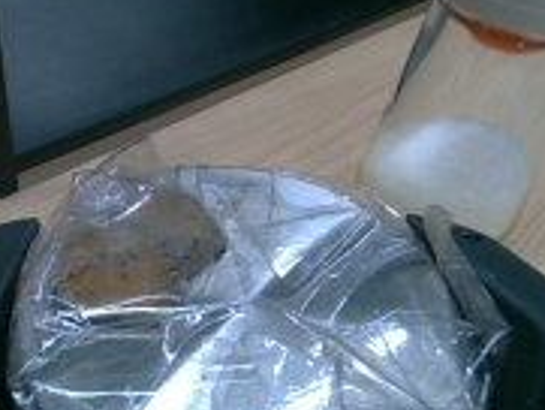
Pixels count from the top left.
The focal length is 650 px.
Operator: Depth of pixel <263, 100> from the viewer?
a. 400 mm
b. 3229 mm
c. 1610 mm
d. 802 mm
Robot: a. 400 mm
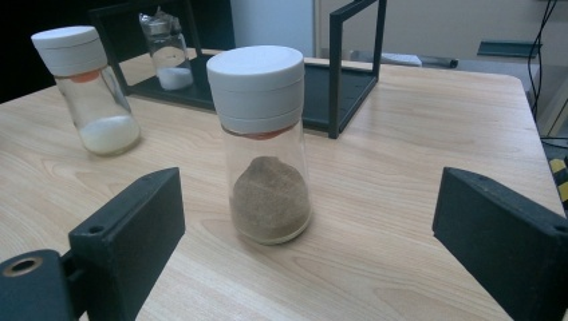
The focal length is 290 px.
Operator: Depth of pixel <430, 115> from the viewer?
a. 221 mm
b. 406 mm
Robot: b. 406 mm
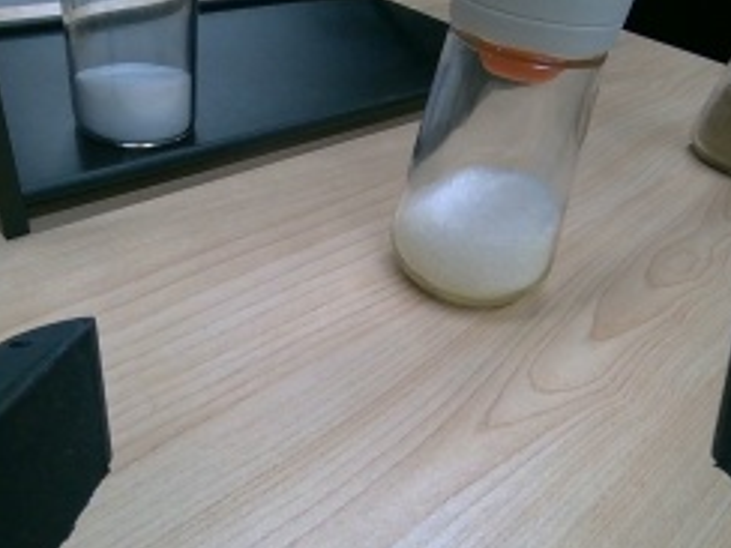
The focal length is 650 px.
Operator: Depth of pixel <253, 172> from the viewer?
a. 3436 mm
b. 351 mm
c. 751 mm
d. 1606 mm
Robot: b. 351 mm
